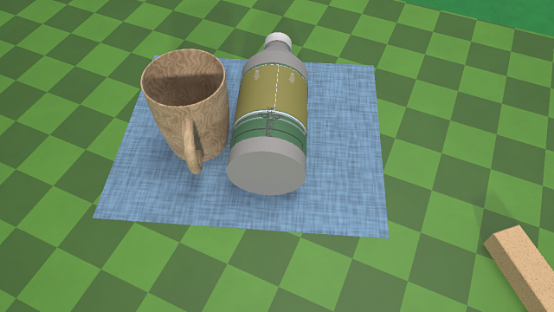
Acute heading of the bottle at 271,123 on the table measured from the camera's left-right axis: 86 deg
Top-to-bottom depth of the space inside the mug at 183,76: 8.1 cm
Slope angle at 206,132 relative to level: 87 deg
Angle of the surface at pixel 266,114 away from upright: 87 deg
